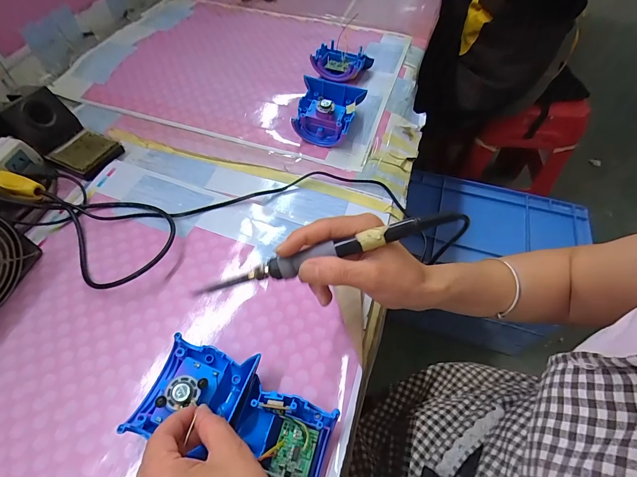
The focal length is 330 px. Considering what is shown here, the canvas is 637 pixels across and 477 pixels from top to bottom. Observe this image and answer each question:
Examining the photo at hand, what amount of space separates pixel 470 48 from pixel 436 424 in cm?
97.0

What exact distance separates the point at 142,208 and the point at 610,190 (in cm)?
219.9

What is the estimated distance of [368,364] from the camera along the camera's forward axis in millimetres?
335

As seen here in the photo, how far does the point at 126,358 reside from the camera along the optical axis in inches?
12.54

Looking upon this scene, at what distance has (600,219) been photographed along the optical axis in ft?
4.698

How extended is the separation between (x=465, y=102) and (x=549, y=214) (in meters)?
0.373

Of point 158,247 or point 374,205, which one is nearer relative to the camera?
point 158,247

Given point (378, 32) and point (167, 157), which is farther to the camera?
point (378, 32)

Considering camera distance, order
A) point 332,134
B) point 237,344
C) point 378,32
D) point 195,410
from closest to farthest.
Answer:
1. point 195,410
2. point 237,344
3. point 332,134
4. point 378,32

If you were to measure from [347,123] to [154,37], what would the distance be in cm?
44.0

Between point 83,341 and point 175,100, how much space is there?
1.242ft

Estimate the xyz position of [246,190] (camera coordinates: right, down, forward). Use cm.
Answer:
(-9.5, -6.4, 44.0)

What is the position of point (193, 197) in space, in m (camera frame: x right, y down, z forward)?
(-0.161, -0.053, 0.432)

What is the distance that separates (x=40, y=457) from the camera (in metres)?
0.275

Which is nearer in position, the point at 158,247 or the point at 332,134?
the point at 158,247

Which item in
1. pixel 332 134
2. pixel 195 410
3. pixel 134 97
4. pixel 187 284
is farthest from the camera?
pixel 134 97

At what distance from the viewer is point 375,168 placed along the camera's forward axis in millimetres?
472

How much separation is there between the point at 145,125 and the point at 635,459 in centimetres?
61.4

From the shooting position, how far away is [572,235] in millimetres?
881

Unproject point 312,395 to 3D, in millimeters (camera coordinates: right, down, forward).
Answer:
(-6, 142, 301)

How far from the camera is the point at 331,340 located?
1.091 feet

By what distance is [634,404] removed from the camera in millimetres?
176

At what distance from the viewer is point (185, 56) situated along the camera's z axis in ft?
1.931
